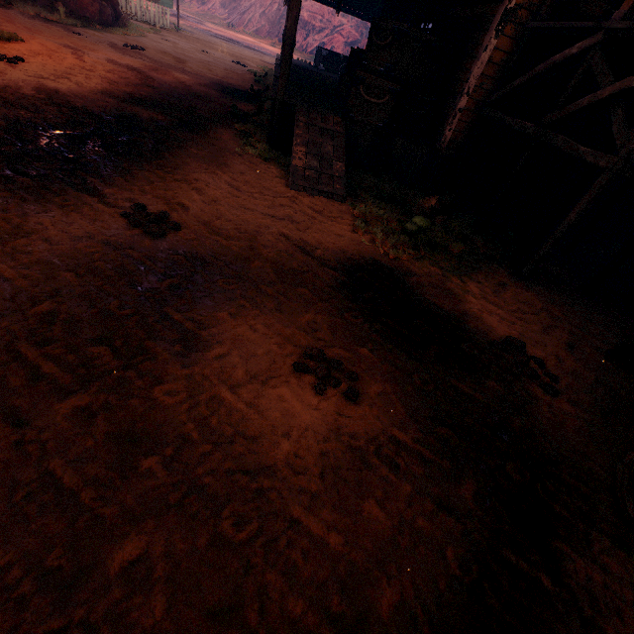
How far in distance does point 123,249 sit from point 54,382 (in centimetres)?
167

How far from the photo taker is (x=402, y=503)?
2141mm

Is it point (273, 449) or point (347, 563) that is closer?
point (347, 563)

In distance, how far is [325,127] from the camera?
262 inches

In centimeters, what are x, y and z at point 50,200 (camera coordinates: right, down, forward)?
(-301, -131, 358)

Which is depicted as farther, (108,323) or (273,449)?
(108,323)

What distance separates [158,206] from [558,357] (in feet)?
17.8

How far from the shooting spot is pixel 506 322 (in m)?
4.25

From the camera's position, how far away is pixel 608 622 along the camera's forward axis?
1928 millimetres

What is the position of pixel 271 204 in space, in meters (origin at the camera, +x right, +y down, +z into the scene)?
(-0.72, -1.81, 5.09)

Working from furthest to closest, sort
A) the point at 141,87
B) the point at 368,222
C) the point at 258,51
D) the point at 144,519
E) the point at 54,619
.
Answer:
the point at 258,51, the point at 141,87, the point at 368,222, the point at 144,519, the point at 54,619

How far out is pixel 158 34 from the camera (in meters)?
17.2

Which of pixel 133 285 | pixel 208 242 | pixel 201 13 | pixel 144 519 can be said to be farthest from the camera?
pixel 201 13

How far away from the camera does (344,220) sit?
5.32 m

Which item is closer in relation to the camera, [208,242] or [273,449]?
[273,449]

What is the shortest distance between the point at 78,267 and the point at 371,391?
292 cm

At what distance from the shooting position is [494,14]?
243 inches

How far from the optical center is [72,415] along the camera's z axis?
2.00 m

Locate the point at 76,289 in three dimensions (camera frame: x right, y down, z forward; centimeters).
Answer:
(-207, -23, 273)

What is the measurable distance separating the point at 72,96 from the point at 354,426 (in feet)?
27.3

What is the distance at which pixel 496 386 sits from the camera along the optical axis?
3.26m

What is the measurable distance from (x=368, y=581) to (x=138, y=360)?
2.10m

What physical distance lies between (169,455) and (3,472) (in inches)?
32.0
